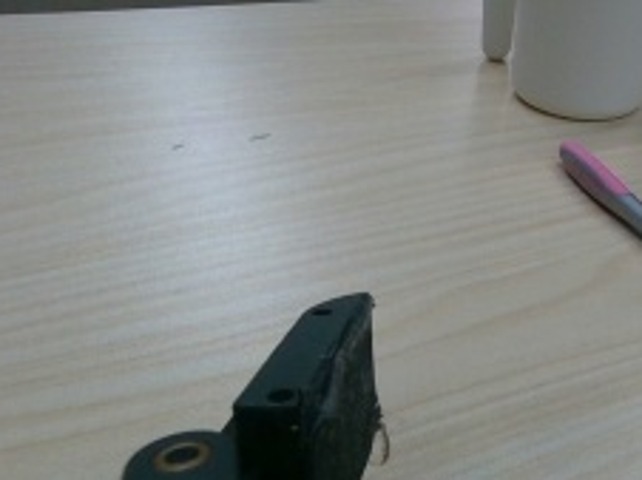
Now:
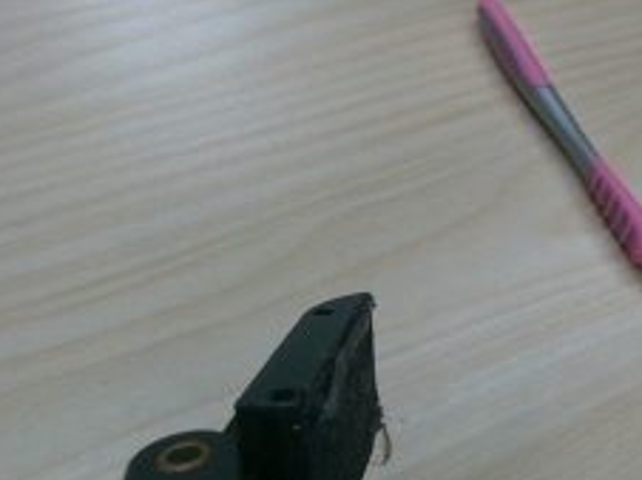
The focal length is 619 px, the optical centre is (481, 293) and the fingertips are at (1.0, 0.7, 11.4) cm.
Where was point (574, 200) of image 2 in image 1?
out of view
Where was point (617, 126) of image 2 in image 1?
out of view
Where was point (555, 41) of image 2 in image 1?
[626, 175]
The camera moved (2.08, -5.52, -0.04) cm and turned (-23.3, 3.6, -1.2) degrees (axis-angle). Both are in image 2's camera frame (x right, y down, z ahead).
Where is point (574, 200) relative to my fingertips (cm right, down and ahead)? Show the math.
In image 1: out of view, so can't triangulate
Estimated depth ≈ 18.8 cm
Right of the camera = (x - centre x) · depth / focal length = (574 - 481) · 18.8 / 619 = 2.8 cm
Down from the camera = (y - centre y) · depth / focal length = (200 - 293) · 18.8 / 619 = -2.8 cm
Offset = (right, down, depth) - fingertips = (2.8, -2.8, 18.8) - (1.0, 0.7, 11.4) = (1.8, -3.5, 7.4) cm
Would the fingertips close on that exact spot? no
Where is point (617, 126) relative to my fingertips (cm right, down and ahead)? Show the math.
In image 1: out of view, so can't triangulate
Estimated depth ≈ 20.4 cm
Right of the camera = (x - centre x) · depth / focal length = (617 - 481) · 20.4 / 619 = 4.5 cm
Down from the camera = (y - centre y) · depth / focal length = (126 - 293) · 20.4 / 619 = -5.5 cm
Offset = (right, down, depth) - fingertips = (4.5, -5.5, 20.4) - (1.0, 0.7, 11.4) = (3.5, -6.2, 9.0) cm
Would the fingertips close on that exact spot? no
